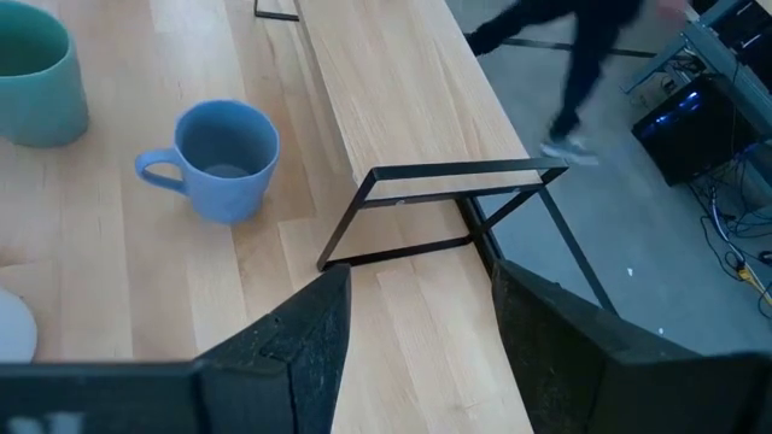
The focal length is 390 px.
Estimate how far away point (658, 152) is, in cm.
262.5
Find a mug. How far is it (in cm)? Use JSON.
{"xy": [223, 154], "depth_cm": 40.5}
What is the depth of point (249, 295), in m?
0.378
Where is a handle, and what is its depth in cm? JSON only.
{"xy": [162, 156], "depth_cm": 32.2}
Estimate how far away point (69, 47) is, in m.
0.327
